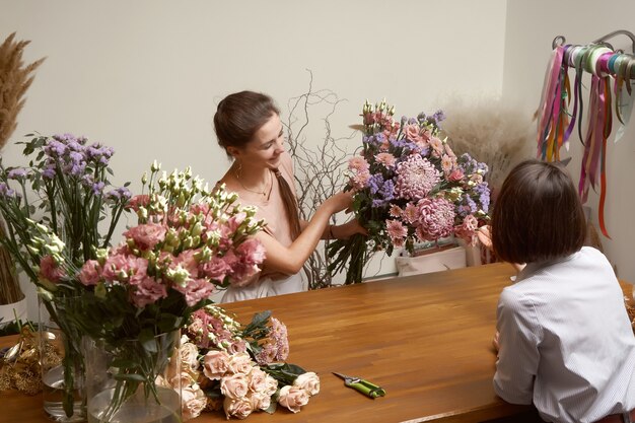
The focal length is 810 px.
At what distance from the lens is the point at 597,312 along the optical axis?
6.04 feet

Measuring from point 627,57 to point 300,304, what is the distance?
166 cm

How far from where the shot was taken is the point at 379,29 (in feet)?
13.8

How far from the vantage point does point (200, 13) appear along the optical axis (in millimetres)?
3771

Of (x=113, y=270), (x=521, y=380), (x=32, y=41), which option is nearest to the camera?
(x=113, y=270)

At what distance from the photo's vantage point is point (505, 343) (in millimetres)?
1825

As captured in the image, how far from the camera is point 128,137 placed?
12.4 feet

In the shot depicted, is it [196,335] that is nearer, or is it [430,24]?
[196,335]

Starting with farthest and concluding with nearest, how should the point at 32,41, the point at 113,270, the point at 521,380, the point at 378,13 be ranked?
the point at 378,13 → the point at 32,41 → the point at 521,380 → the point at 113,270

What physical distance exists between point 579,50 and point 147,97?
6.36ft

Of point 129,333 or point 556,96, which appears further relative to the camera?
point 556,96

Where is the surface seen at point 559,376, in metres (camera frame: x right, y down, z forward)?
(0.55, 0.37, 1.82)

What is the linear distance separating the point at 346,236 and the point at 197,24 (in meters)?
1.54

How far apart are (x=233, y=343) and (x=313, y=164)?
2.34 metres

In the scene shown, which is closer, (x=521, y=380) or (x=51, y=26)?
(x=521, y=380)

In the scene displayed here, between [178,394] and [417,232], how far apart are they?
1089 mm

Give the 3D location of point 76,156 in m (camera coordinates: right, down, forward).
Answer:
(-0.50, -0.11, 1.68)

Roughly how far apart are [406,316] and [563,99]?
1696 mm

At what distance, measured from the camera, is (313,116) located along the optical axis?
13.6 feet

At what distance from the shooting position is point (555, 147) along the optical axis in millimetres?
3596

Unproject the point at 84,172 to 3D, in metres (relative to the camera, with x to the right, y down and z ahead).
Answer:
(-0.50, -0.08, 1.73)

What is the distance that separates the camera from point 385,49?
4.24m

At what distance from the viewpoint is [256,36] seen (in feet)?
12.8
